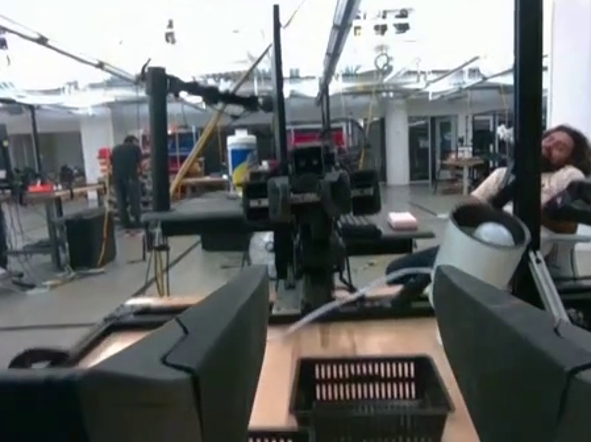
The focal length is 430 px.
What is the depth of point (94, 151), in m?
4.23
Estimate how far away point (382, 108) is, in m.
4.10
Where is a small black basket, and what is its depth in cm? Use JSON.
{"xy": [365, 400], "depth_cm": 49.8}
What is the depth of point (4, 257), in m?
3.53
